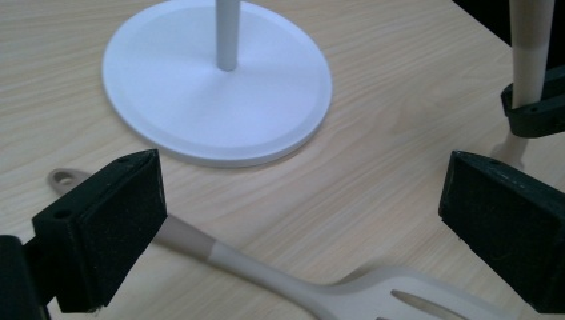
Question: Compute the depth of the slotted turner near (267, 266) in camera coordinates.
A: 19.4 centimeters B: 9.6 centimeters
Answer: A: 19.4 centimeters

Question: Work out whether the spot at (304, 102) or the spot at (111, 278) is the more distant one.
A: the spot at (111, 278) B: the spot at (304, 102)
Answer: B: the spot at (304, 102)

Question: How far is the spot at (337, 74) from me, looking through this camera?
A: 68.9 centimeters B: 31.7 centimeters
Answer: B: 31.7 centimeters

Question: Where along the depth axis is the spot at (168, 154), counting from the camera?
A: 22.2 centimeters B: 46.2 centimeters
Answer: A: 22.2 centimeters

